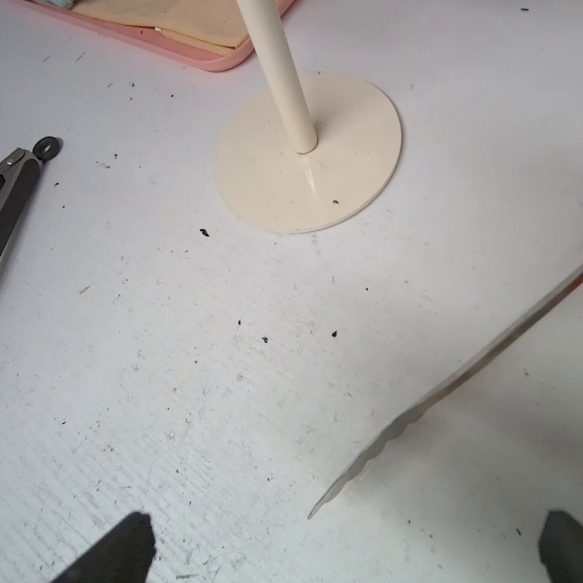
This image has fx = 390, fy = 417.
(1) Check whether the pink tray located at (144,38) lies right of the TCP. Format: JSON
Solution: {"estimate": false}
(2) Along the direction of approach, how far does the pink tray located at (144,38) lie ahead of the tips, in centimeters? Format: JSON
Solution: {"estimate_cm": 36.9}
